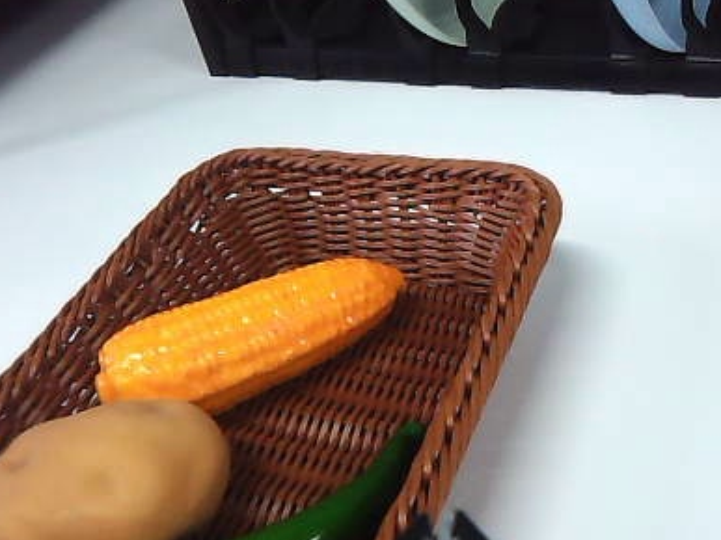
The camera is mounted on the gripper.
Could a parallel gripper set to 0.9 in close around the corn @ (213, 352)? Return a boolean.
false
